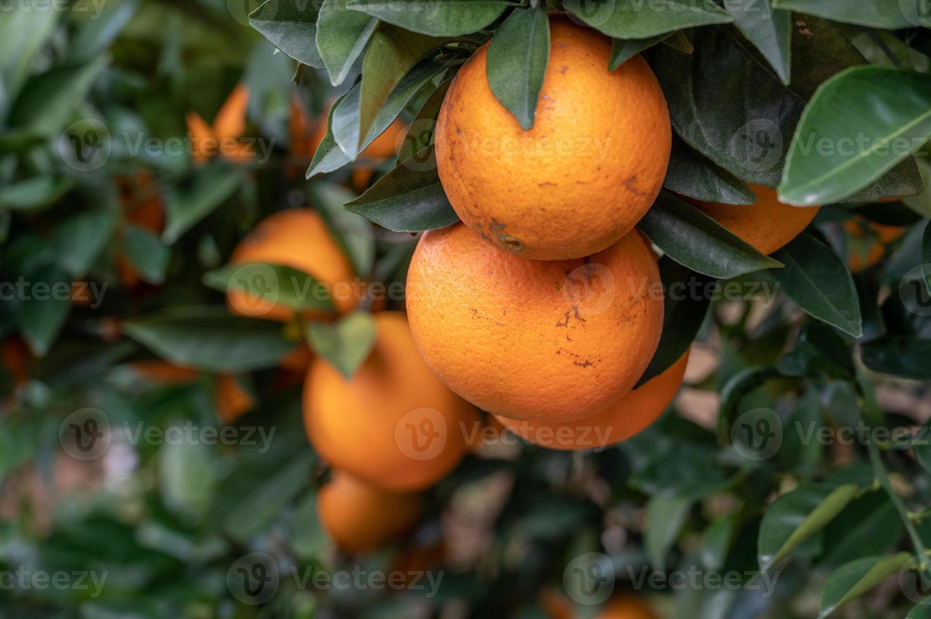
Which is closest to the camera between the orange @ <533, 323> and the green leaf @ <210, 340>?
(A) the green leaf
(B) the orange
B
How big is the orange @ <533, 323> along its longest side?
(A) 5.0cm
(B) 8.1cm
B
